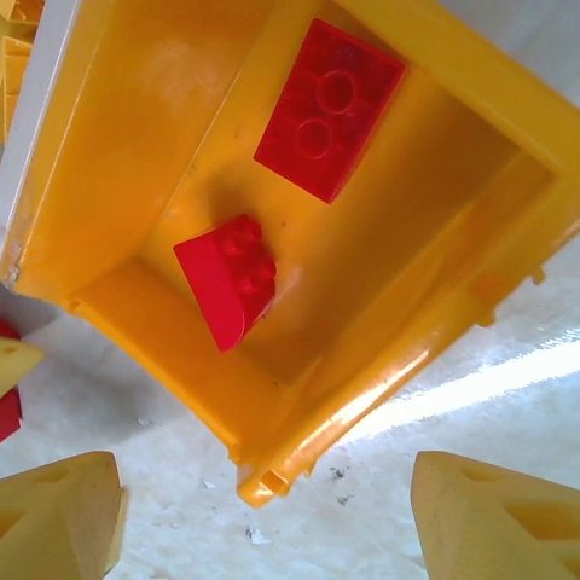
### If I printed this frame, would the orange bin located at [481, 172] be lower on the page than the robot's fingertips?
No.

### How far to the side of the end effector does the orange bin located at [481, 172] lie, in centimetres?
Probably 7.4 cm to the right.

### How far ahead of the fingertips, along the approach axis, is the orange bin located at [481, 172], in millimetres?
92 mm forward.

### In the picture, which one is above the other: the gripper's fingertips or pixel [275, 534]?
The gripper's fingertips appear above pixel [275, 534] in the picture.

